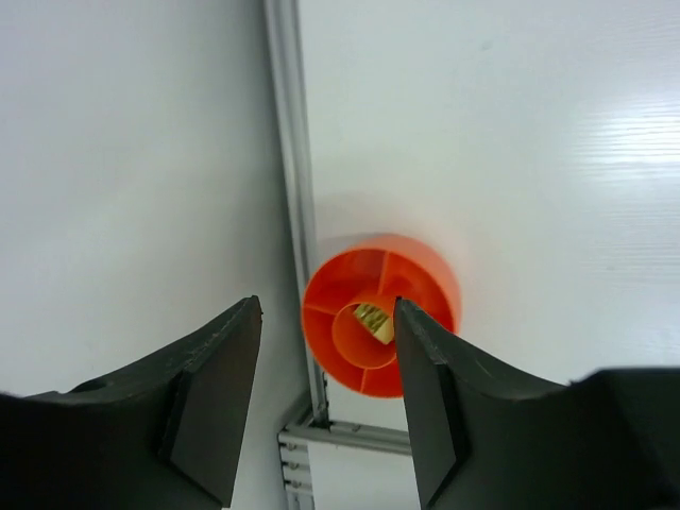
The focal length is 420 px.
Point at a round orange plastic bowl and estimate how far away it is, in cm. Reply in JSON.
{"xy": [341, 347], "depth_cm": 37.6}
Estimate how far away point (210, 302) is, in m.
0.462
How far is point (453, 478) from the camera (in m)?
0.075
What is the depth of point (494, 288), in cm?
42.9
